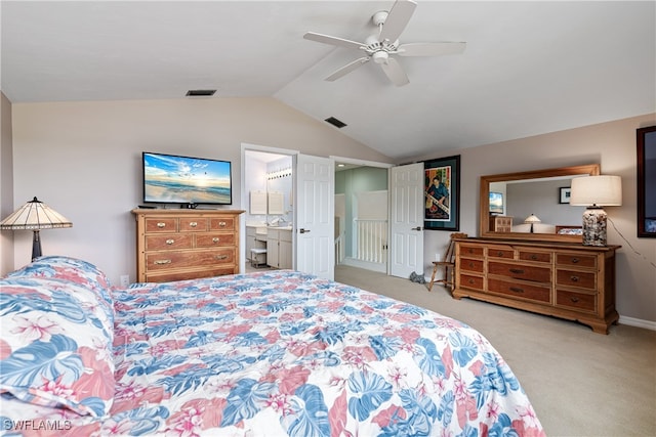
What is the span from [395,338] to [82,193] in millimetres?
3531

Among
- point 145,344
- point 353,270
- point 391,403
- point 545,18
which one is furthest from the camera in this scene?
point 353,270

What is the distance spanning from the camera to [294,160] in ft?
15.3

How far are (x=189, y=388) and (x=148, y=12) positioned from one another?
2.17 meters

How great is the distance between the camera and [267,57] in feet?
9.55

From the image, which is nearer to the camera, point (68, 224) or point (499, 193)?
point (68, 224)

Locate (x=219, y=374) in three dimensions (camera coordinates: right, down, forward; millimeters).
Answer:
(-337, 485, 945)

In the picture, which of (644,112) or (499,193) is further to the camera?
(499,193)

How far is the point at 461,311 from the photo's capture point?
3568 mm

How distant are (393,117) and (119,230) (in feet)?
12.1

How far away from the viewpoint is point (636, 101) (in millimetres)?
2971

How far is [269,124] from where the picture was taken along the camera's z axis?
4.35 meters

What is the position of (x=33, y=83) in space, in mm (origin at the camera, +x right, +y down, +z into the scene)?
(-2472, -1135, 2547)

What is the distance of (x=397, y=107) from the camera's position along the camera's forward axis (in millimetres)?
3973

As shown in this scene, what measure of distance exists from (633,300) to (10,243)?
6.11 meters

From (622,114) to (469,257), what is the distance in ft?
7.16

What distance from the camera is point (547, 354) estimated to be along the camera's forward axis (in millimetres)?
2465

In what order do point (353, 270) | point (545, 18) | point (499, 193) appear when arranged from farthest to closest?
1. point (353, 270)
2. point (499, 193)
3. point (545, 18)

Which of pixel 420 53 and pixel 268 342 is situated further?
pixel 420 53

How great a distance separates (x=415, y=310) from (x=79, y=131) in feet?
12.2

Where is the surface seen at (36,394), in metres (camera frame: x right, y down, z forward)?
(-0.65, 0.40, 0.68)

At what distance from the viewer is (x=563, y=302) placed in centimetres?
319

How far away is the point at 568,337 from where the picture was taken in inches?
111
